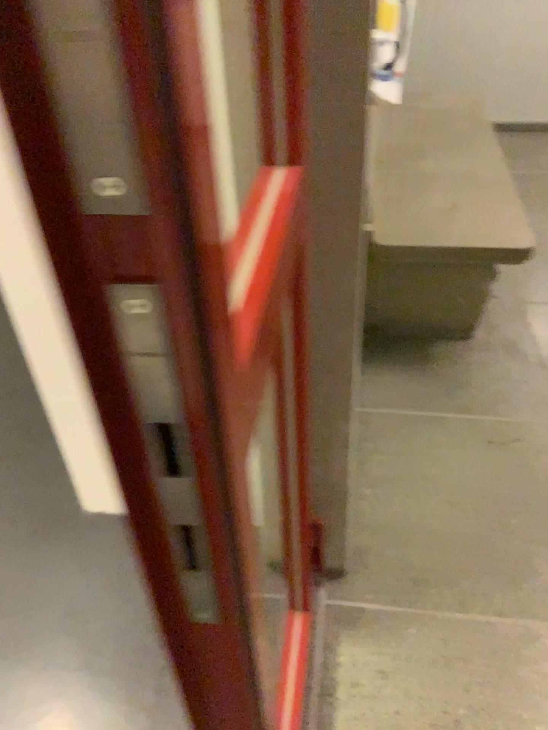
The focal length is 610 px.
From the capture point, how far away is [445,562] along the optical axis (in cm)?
154

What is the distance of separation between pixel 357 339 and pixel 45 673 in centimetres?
136

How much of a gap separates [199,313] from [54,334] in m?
1.08

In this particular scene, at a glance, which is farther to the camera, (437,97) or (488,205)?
(437,97)

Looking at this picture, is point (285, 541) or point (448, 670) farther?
point (448, 670)

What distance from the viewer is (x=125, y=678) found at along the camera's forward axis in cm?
135

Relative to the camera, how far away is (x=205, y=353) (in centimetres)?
36

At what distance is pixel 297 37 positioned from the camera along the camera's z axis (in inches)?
26.9

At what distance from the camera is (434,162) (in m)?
2.46

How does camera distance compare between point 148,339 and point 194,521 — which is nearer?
point 148,339

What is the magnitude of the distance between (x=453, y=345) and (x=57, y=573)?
152 cm

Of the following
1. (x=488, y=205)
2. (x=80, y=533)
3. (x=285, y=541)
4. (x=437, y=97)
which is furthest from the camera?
(x=437, y=97)

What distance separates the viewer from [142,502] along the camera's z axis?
0.42 metres

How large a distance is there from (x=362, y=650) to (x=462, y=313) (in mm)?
1284

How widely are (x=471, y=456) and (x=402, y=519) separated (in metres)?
0.33

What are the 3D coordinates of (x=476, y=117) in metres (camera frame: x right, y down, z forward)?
(0.96, -1.13, 2.89)

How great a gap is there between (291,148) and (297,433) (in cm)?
53

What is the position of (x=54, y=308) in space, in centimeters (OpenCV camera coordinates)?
(-46, -10, 130)

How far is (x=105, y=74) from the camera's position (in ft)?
0.83

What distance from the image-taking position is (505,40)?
12.2ft

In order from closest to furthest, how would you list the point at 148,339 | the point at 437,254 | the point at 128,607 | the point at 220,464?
the point at 148,339 < the point at 220,464 < the point at 128,607 < the point at 437,254

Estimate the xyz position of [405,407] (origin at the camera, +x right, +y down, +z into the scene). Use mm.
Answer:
(433, 166, 2008)

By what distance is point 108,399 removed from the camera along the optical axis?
0.34 meters
